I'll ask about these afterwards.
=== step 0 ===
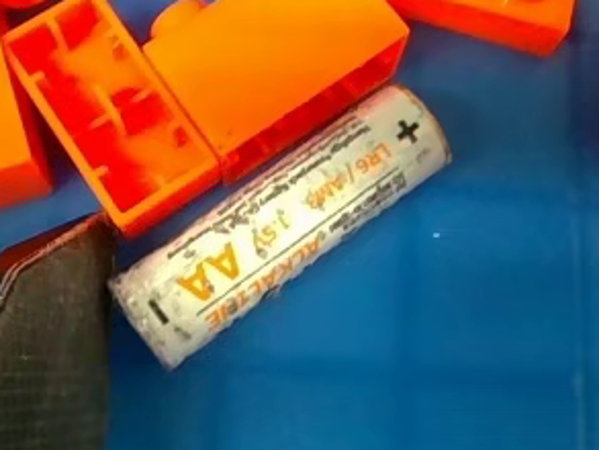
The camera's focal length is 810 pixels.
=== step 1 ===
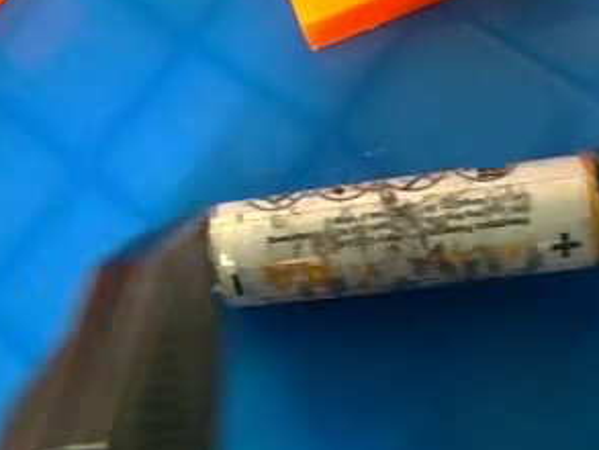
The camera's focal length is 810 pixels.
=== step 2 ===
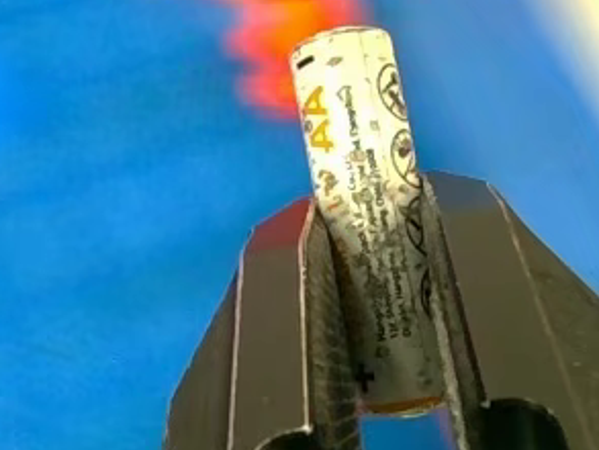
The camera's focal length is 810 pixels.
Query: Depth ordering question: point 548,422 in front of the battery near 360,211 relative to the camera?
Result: yep
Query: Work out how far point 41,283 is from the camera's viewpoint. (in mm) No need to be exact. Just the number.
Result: 199
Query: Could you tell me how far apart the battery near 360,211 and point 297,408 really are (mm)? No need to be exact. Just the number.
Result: 35
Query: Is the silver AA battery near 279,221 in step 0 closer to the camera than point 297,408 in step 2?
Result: nope
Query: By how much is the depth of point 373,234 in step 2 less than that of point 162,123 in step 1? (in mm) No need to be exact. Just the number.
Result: 24
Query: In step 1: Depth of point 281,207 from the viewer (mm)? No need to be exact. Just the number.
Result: 98
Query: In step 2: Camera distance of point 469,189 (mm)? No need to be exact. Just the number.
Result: 92
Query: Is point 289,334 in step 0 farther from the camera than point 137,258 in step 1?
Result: yep
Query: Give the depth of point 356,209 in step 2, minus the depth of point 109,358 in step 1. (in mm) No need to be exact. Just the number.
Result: 24
